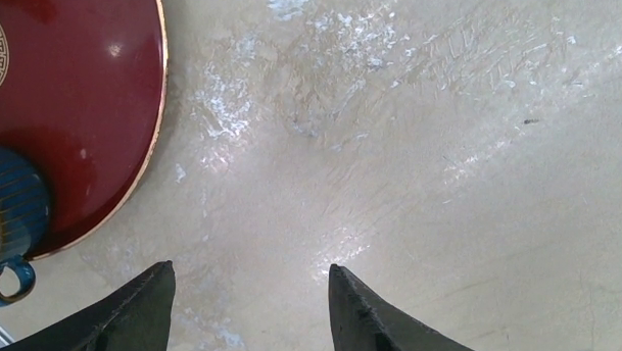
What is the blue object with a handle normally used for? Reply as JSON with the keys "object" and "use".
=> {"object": "blue cup", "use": "holding drinks"}
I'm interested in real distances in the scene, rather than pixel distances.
How far would I have to move to get from point (369, 347) to point (490, 323) in a straight line? Tell me briefly.
=> As the crow flies, point (369, 347) to point (490, 323) is 28.4 cm.
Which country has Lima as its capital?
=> Peru
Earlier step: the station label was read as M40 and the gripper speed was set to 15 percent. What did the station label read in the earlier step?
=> The station label read M40.
Camera distance of the red tray @ (80, 74)? Use a full sentence.
=> The distance from the camera to the red tray @ (80, 74) is 28.0 cm.
Determine whether point (31, 97) is positioned at a distance of less than 20 cm from the camera. Yes or no?
=> no
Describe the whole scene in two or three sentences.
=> The view looks down on a worn, pale greyish-beige surface with scuffs and whitish patches. At the left edge there is part of a round, glossy dark red tray or plate with a blue cup on it. Two dark gripper fingers reach in from the bottom of the picture.
How much distance lies between point (474, 47) and the red tray @ (80, 74), point to point? Use a full sentence.
=> The vector from point (474, 47) to the red tray @ (80, 74) has a length of 25.1 cm.
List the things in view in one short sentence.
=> In view are a dark red round tray or plate, a blue cup, a scuffed pale surface and two dark gripper fingers.
